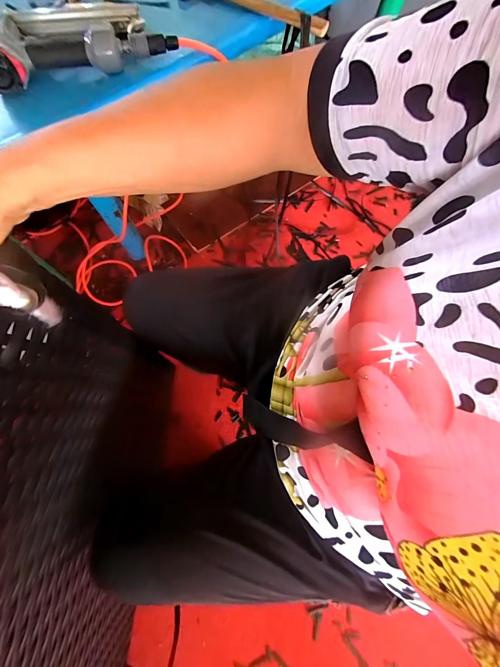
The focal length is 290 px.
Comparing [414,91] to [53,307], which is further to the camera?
[53,307]

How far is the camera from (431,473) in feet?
0.590

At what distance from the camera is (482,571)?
6.27 inches

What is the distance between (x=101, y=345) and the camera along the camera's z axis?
0.335m

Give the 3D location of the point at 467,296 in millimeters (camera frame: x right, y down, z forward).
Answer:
(119, -21, 168)

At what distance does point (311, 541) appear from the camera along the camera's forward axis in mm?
318

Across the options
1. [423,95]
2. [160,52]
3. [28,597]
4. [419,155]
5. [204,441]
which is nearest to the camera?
[423,95]

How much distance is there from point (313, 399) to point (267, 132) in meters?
0.225

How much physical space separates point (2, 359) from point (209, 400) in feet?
2.022

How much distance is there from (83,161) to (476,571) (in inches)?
12.44

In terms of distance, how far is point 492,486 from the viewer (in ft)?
0.512

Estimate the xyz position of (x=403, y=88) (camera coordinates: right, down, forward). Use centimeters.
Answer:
(8.1, -13.2, 15.5)

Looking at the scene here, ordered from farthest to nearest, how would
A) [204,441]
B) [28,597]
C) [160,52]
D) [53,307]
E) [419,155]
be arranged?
[204,441] → [160,52] → [28,597] → [53,307] → [419,155]

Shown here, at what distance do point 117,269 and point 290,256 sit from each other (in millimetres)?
535

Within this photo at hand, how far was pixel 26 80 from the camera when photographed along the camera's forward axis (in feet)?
1.263

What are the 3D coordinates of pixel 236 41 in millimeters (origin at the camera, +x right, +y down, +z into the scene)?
(-25, -503, 476)

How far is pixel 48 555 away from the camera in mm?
299

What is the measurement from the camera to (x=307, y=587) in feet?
1.032

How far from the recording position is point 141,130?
0.574 ft

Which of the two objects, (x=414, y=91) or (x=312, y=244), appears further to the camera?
(x=312, y=244)

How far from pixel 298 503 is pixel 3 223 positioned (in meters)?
0.347

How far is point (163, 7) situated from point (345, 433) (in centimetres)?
72.9

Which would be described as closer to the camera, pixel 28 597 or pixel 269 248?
pixel 28 597
